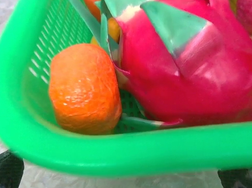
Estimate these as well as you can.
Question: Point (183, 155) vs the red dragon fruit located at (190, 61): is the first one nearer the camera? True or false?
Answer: true

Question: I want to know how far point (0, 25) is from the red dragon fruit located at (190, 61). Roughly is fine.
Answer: approx. 32 centimeters

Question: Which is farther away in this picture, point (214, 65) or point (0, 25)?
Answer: point (0, 25)

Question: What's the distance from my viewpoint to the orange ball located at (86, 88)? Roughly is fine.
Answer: approx. 11 centimeters

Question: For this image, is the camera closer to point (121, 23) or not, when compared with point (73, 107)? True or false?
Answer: false

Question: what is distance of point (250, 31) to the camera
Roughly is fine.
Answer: approx. 18 centimeters

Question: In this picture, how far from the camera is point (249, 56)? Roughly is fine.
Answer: approx. 12 centimeters

